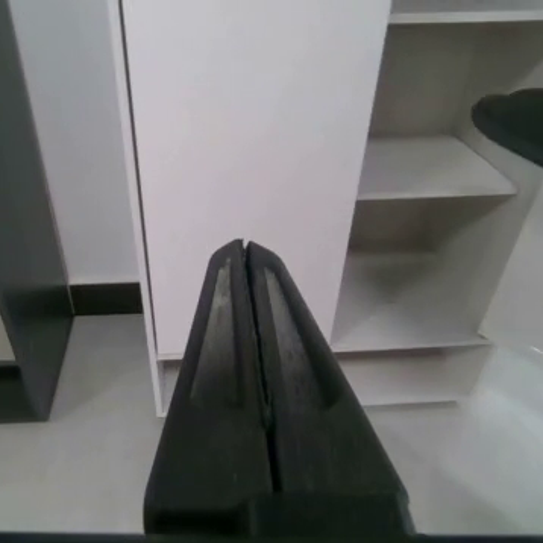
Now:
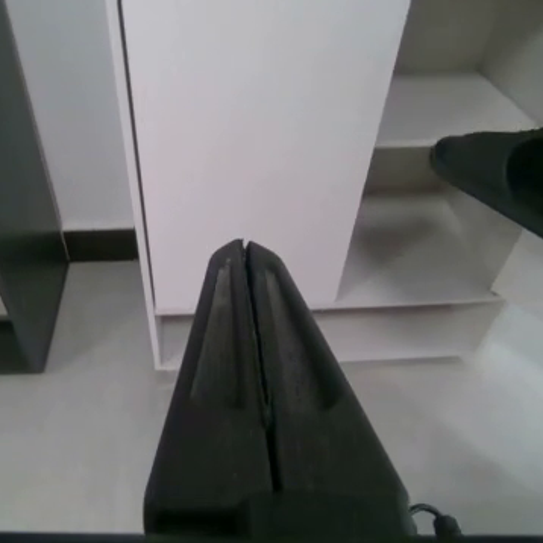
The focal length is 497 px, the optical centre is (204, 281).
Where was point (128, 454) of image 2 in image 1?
[129, 500]
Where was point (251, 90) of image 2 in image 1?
[243, 147]
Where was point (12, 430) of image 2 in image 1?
[15, 477]
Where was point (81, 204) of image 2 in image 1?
[87, 258]
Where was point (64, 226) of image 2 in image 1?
[70, 280]
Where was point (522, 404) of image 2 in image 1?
[520, 447]
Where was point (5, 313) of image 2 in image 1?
[13, 358]
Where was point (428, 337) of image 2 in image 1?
[423, 382]
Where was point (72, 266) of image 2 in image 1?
[76, 319]
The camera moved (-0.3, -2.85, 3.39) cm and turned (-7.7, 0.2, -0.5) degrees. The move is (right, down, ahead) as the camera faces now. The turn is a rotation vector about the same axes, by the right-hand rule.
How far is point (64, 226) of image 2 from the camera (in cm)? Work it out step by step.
Match in image 1: (70, 280)
Lens distortion: small
Corrected for the turn = (70, 280) rotated by (7.7, -0.2, 0.5) degrees = (67, 212)
Disparity in y = 212 − 226 = -14 px
Pixels from centre = 212 − 281 = -69 px
Depth = (focal length × move down − pixels from centre × move ahead) ÷ disparity = (497 × (-2.85) − (-69) × 3.39) ÷ (-14) = (-1416.45 − (-233.91)) ÷ (-14) = -1182.54 ÷ (-14) = 84.5 cm
